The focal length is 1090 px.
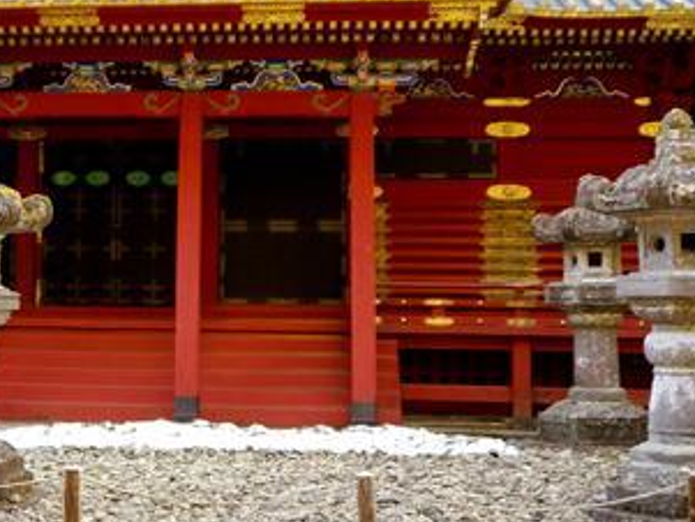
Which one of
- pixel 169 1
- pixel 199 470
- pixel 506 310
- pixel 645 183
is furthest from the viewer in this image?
pixel 506 310

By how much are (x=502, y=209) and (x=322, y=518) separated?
21.0ft

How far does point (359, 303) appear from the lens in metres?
10.7

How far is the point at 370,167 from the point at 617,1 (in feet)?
9.70

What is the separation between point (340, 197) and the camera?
42.7 ft

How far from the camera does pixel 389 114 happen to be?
38.6 ft

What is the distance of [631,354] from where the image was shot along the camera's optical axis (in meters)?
11.9

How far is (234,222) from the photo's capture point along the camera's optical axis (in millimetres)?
12912

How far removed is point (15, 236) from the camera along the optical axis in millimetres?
12651

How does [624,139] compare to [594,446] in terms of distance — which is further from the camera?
[624,139]

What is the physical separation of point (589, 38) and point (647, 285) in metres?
5.33

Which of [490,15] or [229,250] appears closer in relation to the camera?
[490,15]

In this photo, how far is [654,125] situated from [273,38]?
4241 millimetres

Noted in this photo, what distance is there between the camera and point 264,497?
7185 mm

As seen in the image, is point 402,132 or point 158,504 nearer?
point 158,504

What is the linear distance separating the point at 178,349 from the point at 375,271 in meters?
2.30

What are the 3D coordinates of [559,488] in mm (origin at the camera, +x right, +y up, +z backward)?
(1386, -1503, -7702)

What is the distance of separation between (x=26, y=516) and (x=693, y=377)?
3901 millimetres

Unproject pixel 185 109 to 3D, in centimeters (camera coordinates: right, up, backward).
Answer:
(-163, 153, -1086)

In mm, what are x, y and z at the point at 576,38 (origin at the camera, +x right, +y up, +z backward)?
(2268, 2250, -11277)

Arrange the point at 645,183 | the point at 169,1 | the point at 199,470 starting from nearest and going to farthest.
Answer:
the point at 645,183 → the point at 199,470 → the point at 169,1

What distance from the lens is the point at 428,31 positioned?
1050 cm

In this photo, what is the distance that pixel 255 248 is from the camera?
1295 cm
